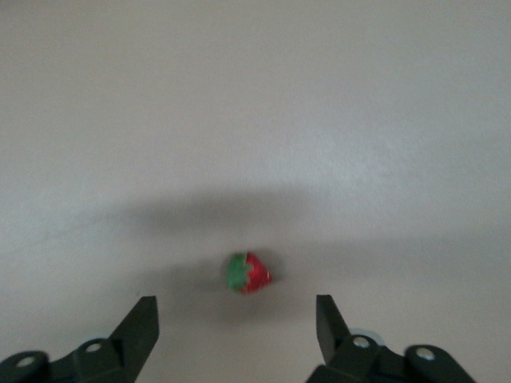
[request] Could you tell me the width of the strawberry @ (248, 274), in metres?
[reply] 0.037 m.
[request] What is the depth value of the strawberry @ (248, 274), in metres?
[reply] 0.249 m.
